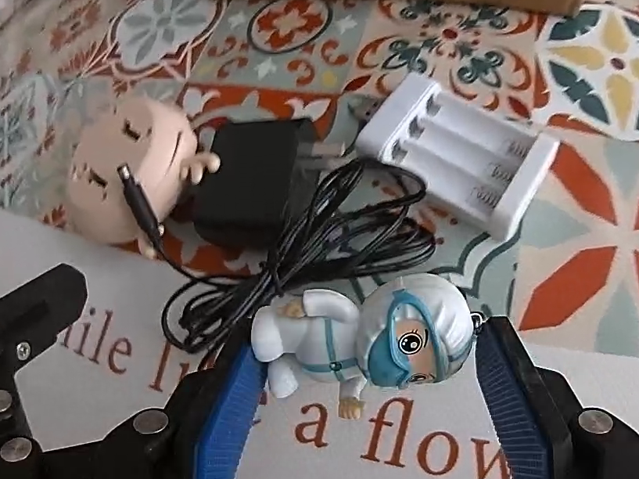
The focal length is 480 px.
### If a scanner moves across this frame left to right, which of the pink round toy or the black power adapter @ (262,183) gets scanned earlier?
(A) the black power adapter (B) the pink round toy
(B)

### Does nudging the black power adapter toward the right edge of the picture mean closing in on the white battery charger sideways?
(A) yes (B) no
(A)

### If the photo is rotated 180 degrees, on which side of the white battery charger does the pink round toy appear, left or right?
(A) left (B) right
(B)

